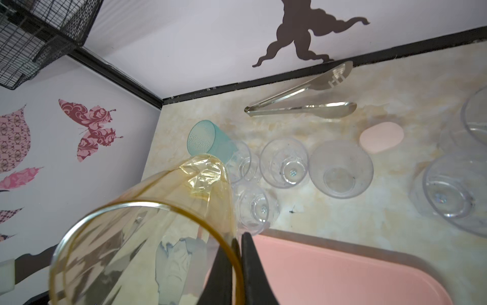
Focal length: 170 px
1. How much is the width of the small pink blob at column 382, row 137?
Around 4.2 centimeters, I'd say.
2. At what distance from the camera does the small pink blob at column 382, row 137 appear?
27.8 centimeters, roughly.
